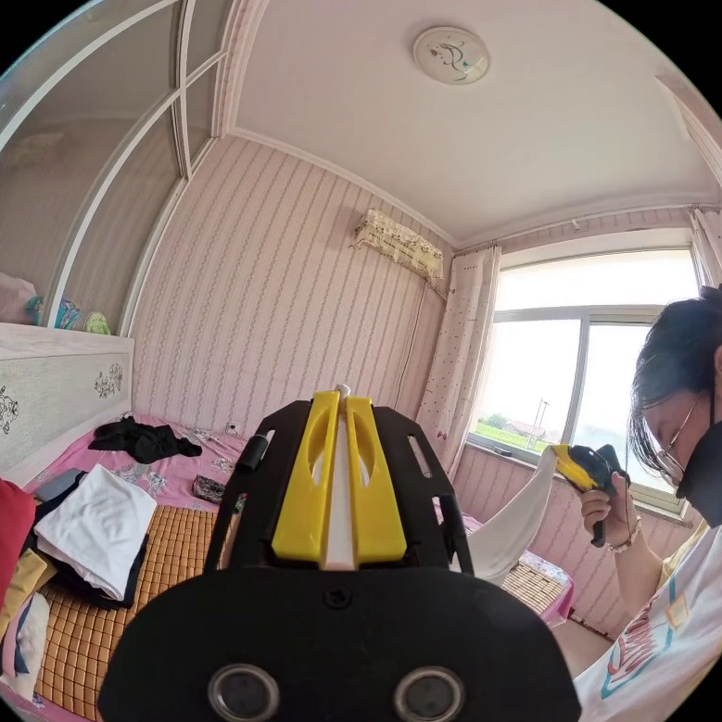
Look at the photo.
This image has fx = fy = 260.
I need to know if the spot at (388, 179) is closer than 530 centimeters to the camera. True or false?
true
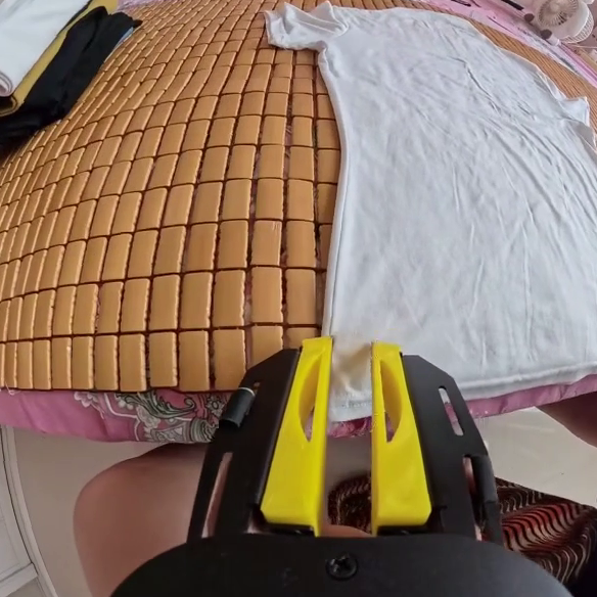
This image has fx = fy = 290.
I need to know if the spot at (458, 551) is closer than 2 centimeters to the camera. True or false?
false
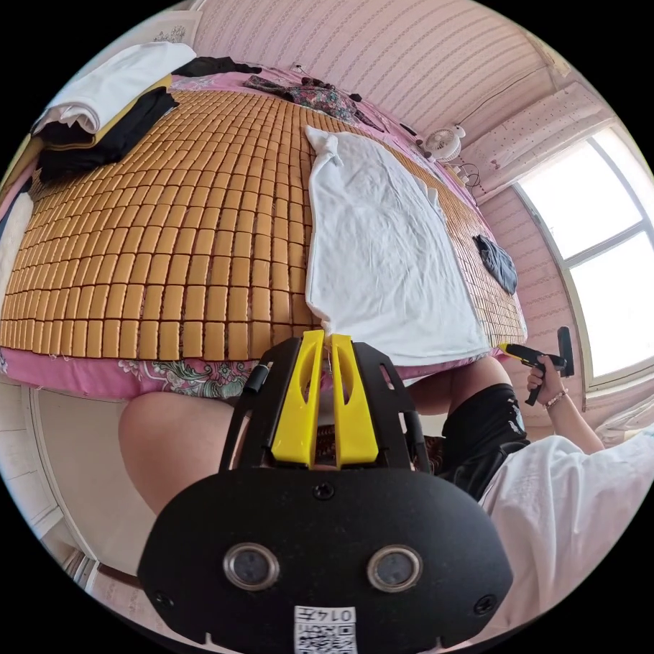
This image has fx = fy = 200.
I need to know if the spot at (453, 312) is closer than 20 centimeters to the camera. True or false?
false
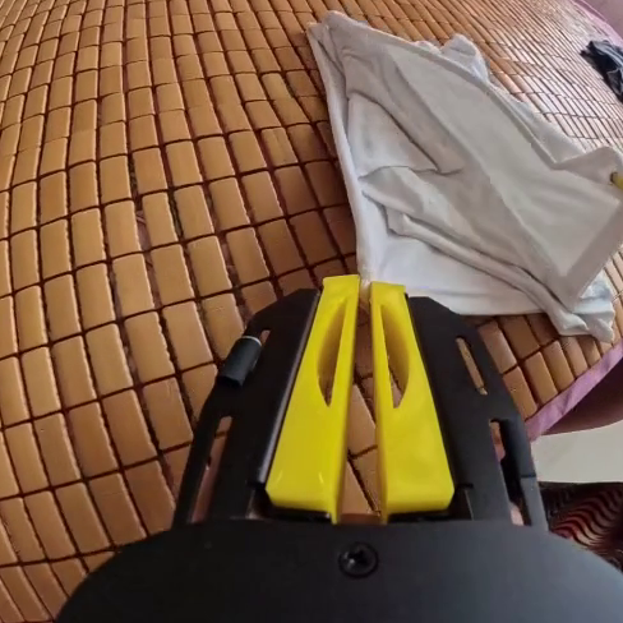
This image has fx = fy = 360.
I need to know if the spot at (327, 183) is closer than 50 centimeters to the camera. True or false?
true
